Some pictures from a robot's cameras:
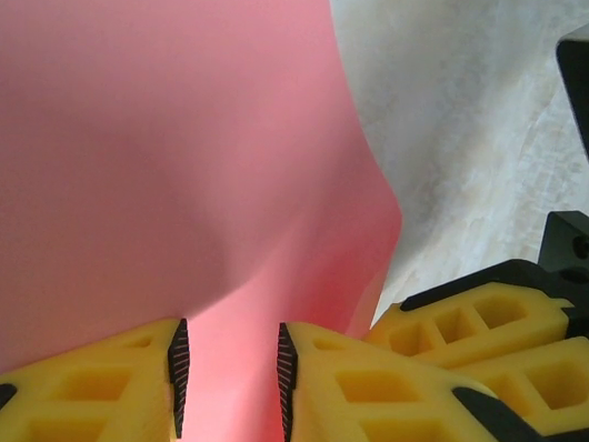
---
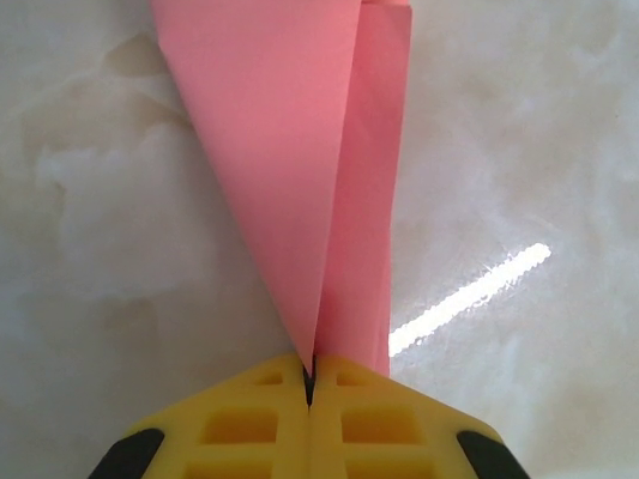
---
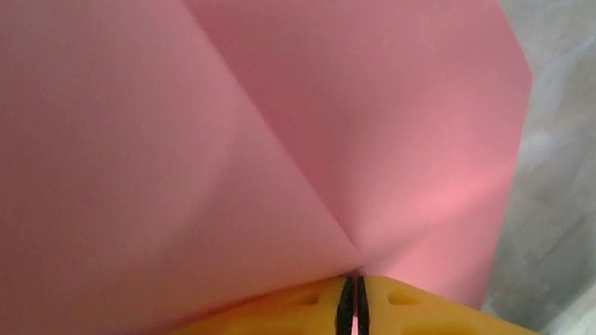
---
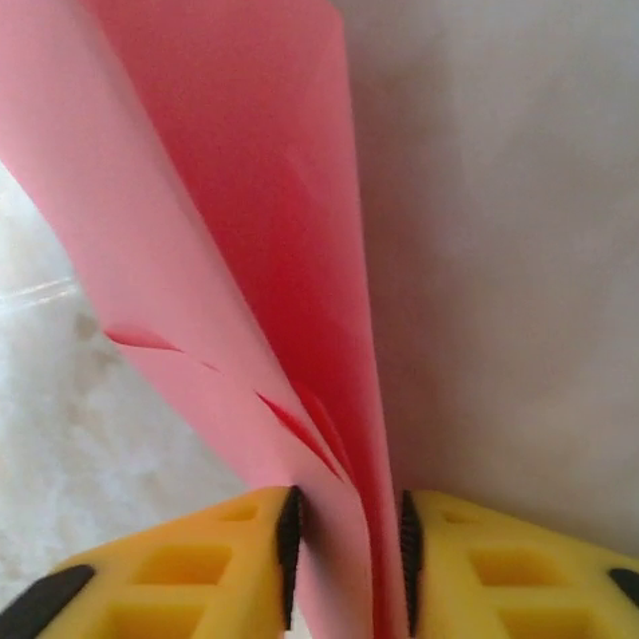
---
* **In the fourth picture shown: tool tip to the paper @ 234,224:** 55 millimetres
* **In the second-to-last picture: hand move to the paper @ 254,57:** 14 millimetres left, 53 millimetres up, 8 millimetres back
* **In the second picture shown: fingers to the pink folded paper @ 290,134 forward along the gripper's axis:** 12 millimetres
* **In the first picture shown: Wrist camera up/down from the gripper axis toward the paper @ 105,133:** up
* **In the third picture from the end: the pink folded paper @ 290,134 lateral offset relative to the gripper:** 4 millimetres left
